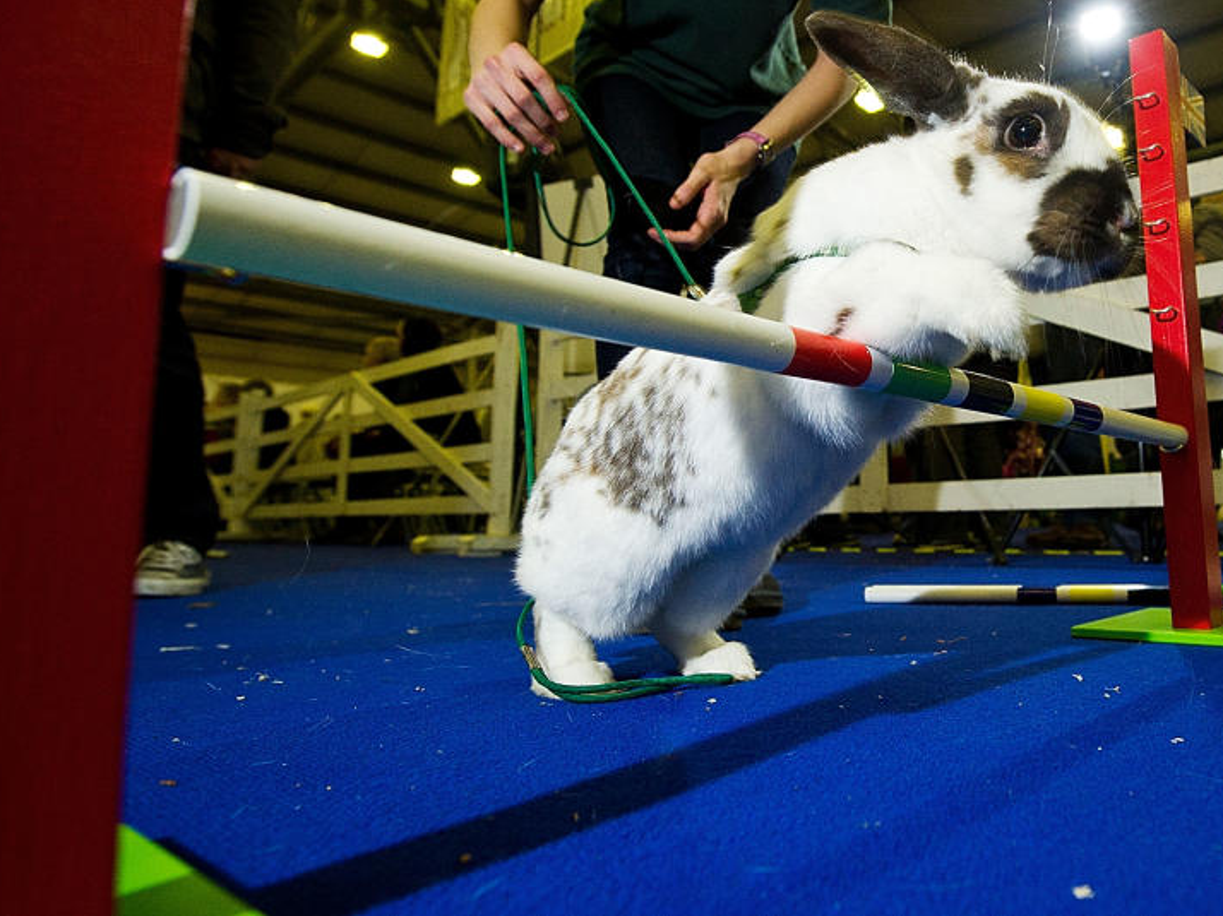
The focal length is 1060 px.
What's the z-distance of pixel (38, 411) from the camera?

11.9 in.

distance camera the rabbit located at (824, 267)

I'd say 24.8 in.

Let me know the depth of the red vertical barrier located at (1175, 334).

Close to 34.8 in.

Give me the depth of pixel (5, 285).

11.7 in from the camera.

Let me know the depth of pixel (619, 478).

Maybe 28.0 in.

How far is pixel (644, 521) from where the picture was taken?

Pixel (644, 521) sits about 27.3 in away.

